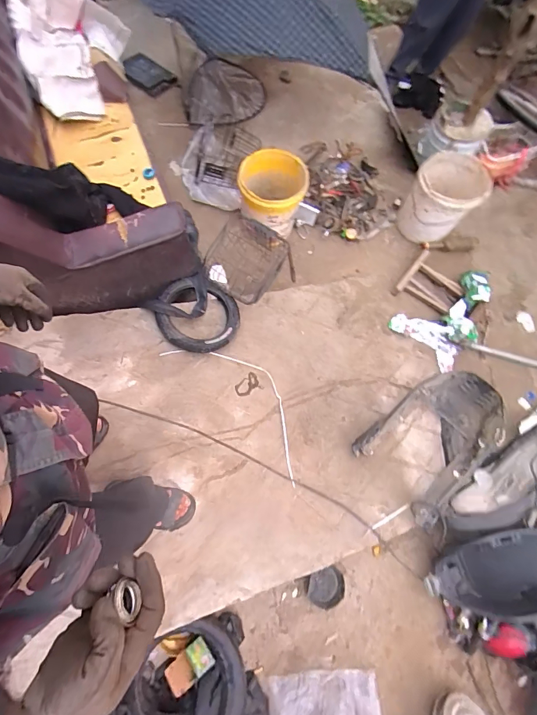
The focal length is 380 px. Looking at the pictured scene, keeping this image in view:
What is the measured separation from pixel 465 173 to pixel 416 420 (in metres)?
1.13

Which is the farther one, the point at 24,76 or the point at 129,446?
the point at 24,76

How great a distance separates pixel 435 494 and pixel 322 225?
1.28m

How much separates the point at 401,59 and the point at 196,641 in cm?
290.1

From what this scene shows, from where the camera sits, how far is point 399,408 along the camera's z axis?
1545 mm

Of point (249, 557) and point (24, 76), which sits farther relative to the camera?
point (24, 76)

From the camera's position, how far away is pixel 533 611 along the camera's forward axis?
1.34 m

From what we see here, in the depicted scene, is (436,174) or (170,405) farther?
(436,174)

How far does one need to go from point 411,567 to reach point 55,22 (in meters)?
2.76

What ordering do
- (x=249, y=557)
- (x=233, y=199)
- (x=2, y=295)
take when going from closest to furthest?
(x=2, y=295)
(x=249, y=557)
(x=233, y=199)

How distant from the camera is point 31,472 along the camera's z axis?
0.41m

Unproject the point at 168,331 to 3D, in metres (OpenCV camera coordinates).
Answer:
(-0.389, -0.110, 1.437)

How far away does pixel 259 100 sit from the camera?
81.10 inches

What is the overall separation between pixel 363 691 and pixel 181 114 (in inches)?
100.38

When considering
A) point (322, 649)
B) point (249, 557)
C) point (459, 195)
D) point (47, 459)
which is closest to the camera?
point (47, 459)

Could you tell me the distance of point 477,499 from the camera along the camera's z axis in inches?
58.65

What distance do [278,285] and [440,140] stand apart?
1122 millimetres

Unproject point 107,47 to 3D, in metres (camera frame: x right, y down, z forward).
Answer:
(-0.838, -1.624, 1.802)

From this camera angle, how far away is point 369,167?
206.7 cm

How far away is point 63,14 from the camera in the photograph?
1.56 meters

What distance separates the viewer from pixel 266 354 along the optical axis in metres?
1.59

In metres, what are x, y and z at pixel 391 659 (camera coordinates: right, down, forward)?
(0.401, 1.005, 1.434)

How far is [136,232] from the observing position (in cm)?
130.6
